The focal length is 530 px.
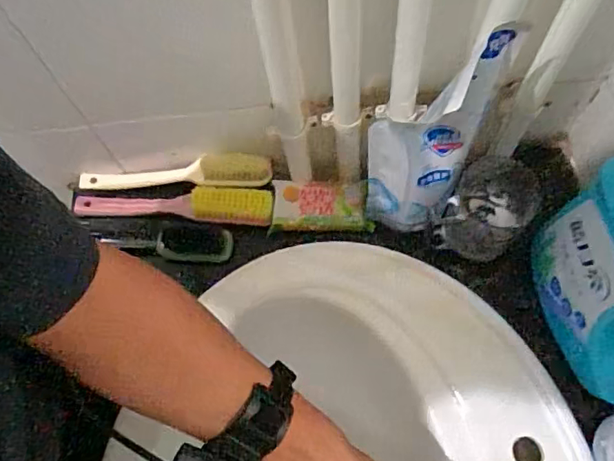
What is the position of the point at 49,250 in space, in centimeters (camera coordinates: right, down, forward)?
(-16.8, 1.3, 35.1)

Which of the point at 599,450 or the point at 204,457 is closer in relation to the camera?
the point at 204,457

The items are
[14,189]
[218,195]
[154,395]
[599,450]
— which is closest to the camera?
[14,189]

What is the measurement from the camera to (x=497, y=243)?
53.7 cm

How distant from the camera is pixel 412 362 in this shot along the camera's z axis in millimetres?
529

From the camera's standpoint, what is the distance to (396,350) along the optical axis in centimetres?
53.6

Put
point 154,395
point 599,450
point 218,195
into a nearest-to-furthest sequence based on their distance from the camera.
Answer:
point 154,395
point 599,450
point 218,195

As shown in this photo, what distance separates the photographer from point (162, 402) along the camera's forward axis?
367mm

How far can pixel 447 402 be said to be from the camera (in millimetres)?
513

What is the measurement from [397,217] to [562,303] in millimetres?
178

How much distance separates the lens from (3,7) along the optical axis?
0.403 metres

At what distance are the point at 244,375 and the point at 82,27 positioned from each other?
32.3 centimetres

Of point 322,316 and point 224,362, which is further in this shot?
point 322,316

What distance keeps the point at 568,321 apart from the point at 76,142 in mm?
518

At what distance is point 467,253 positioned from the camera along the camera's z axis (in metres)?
0.559

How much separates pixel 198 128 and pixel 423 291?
286mm

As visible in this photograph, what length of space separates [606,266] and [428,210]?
6.60 inches

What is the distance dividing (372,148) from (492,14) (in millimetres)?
145

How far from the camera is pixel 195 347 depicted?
1.213 ft

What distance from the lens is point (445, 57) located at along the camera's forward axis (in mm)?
452

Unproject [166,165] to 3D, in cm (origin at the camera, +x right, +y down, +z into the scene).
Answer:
(-16.3, -7.6, 61.3)

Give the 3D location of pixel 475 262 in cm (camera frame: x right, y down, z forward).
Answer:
(18.1, 3.4, 56.3)
